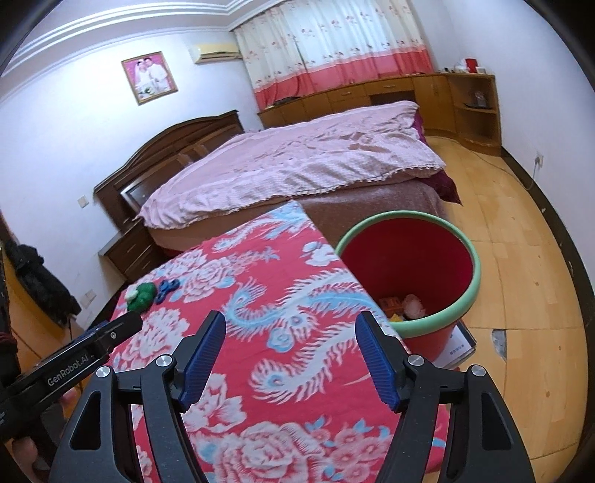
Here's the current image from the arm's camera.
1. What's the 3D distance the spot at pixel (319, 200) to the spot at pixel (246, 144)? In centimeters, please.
170.6 centimeters
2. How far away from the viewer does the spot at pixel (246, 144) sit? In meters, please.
2.093 meters
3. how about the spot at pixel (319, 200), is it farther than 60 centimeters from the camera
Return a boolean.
True
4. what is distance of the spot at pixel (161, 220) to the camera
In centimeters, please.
140.4 centimeters
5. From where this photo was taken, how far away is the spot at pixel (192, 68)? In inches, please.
77.7 inches
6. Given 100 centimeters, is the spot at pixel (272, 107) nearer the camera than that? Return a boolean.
False
